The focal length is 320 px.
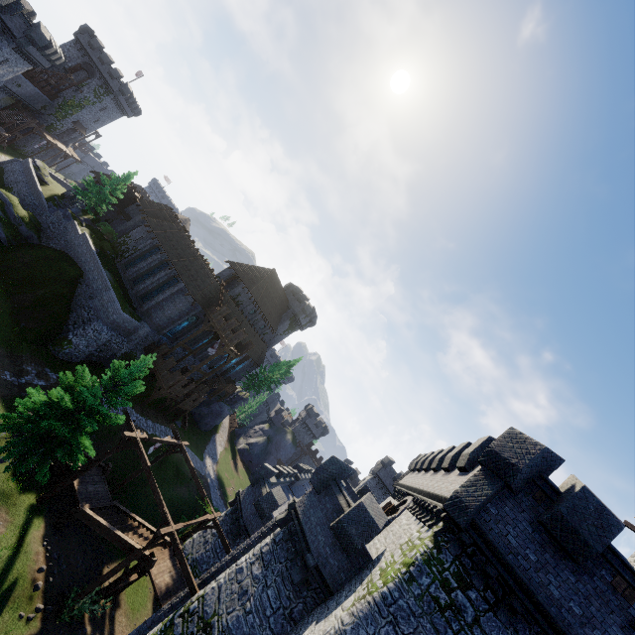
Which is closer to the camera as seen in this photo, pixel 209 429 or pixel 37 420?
pixel 37 420

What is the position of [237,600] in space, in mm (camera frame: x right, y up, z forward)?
(-3661, -12986, 14555)

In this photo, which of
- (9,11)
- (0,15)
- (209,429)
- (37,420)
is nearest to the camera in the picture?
(37,420)

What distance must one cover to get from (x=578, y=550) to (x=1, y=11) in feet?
172

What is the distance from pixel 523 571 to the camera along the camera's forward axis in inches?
379

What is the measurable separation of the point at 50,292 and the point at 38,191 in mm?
19879

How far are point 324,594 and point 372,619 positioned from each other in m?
4.31

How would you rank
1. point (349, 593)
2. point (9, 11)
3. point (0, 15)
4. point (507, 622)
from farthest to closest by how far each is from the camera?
1. point (0, 15)
2. point (9, 11)
3. point (349, 593)
4. point (507, 622)

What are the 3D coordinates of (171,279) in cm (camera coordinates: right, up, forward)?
(-1756, 458, 3809)

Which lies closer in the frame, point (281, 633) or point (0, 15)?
point (281, 633)

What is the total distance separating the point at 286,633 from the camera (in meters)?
13.3

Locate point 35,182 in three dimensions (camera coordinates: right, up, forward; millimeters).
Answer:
(-37563, 18022, 42250)

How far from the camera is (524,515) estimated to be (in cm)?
1023

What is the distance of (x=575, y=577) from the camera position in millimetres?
9430

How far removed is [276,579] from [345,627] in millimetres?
5599

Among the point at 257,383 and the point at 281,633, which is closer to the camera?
the point at 281,633

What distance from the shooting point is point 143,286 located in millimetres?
37656

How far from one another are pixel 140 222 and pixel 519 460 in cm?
5295

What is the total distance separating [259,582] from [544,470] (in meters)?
13.2

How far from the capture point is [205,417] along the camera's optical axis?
2094 inches

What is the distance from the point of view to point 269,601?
13922mm

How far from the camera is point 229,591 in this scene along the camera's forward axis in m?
15.1

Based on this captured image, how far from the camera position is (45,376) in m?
25.9
